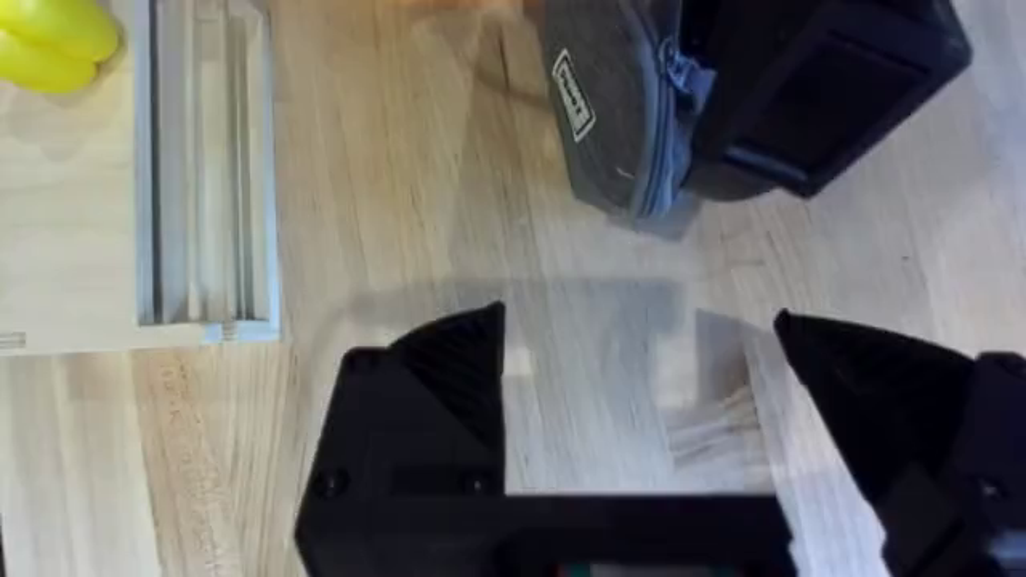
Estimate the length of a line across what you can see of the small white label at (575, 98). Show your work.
Real size ≈ 4.1 cm
Endpoints: (560, 53), (586, 132)
Size in the image = √((586 - 560)² + (132 - 53)²) = 83 px
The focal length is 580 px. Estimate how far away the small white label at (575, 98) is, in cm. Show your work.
Distance = focal length × real size / size in the image = 580 × 4.1 / 83 = 28.7 cm
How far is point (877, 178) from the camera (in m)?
0.294
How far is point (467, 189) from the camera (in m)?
0.311
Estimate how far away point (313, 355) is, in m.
0.313
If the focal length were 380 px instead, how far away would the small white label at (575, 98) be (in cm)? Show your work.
Distance = focal length × real size / size in the image = 380 × 4.1 / 83 = 18.8 cm
